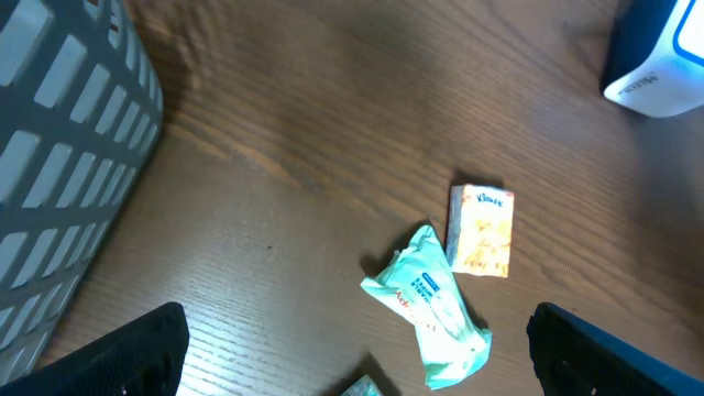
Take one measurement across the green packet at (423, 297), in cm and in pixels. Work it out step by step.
Actual size ≈ 11.2 cm
Edges: (394, 254), (473, 372)
Size in pixels = √((473 - 394)² + (372 - 254)²) = 142 px
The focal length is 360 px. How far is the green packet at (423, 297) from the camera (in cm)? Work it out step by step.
Distance = focal length · actual size / size in pixels = 360 · 11.2 / 142 = 28.4 cm
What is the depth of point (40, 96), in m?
0.112
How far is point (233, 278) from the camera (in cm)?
28.1
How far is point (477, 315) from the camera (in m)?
0.324
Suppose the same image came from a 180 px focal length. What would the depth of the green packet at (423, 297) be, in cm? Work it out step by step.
Distance = focal length · actual size / size in pixels = 180 · 11.2 / 142 = 14.2 cm
